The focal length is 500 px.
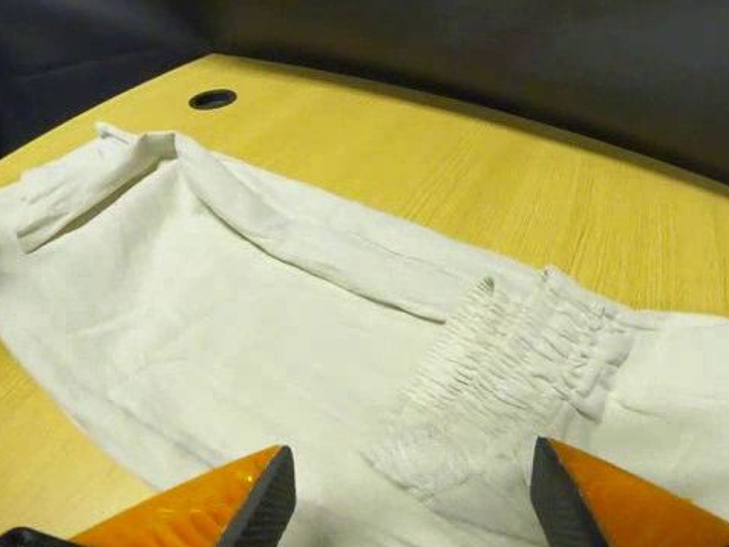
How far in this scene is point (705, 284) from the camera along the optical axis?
1.030ft

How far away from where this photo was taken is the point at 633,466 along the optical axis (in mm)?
187

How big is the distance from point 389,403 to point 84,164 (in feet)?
1.225

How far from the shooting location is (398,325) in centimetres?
27.5

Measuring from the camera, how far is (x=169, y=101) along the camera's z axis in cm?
56.7

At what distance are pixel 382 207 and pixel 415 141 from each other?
0.126m

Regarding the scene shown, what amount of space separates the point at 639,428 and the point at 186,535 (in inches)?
8.07

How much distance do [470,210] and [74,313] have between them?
30.8cm

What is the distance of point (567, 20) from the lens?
365mm

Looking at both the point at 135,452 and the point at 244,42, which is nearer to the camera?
the point at 135,452

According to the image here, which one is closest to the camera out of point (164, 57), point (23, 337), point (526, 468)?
point (526, 468)

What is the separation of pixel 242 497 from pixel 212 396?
0.135 m

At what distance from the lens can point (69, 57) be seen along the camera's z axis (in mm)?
664

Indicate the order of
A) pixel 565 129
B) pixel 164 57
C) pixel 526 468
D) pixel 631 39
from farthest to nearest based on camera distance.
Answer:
1. pixel 164 57
2. pixel 565 129
3. pixel 631 39
4. pixel 526 468

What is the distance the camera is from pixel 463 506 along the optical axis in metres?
0.174

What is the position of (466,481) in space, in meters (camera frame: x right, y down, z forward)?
(0.039, 0.097, 0.180)

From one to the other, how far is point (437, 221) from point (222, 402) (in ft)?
0.725

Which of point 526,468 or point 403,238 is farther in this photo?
point 403,238

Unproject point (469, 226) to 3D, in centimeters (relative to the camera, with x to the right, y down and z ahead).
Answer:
(8.0, -4.1, 36.8)

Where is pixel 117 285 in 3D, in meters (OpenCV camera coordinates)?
(-0.169, 0.011, 0.305)

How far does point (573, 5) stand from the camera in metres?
0.350

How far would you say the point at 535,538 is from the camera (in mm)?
161

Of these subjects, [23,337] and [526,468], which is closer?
[526,468]
